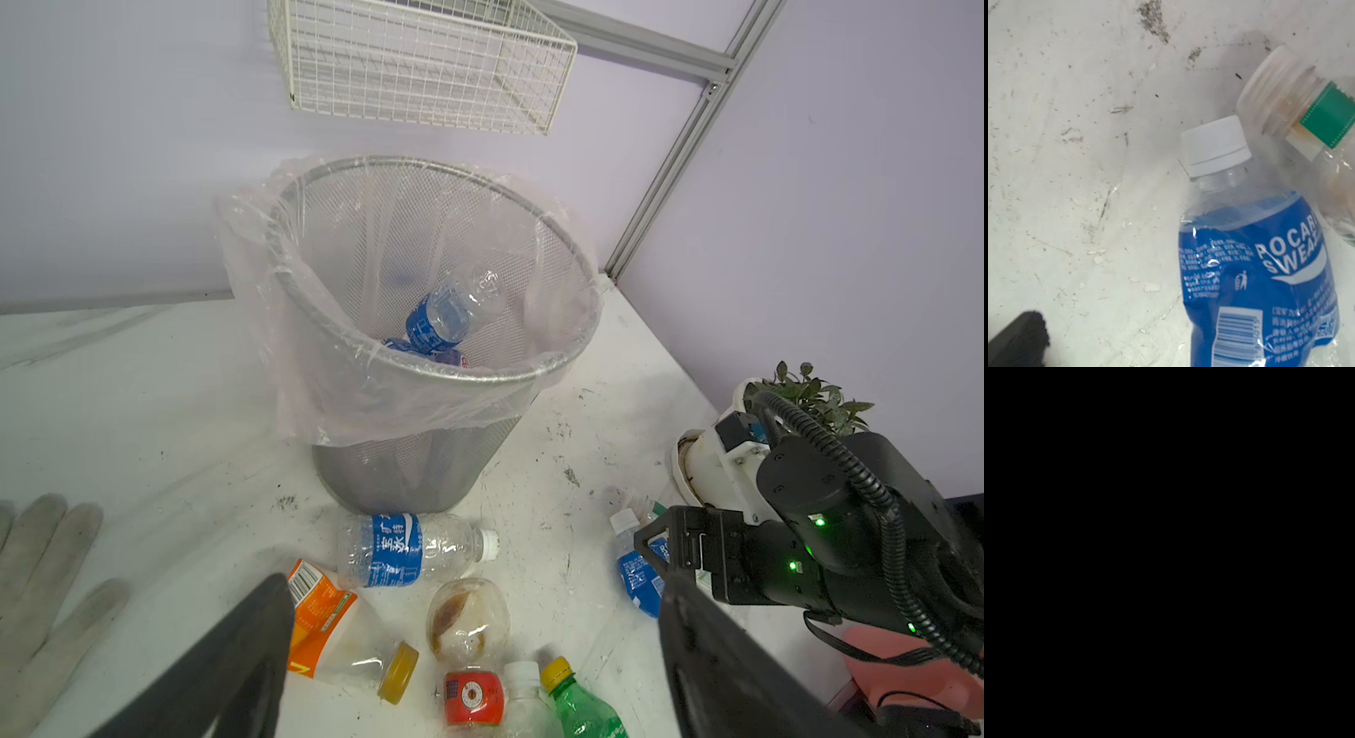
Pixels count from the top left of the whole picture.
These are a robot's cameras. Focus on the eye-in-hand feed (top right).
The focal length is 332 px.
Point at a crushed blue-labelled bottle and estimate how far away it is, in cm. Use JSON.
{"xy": [1263, 289], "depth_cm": 13.5}
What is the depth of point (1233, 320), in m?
0.140
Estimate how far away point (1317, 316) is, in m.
0.138
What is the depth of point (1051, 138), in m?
0.206
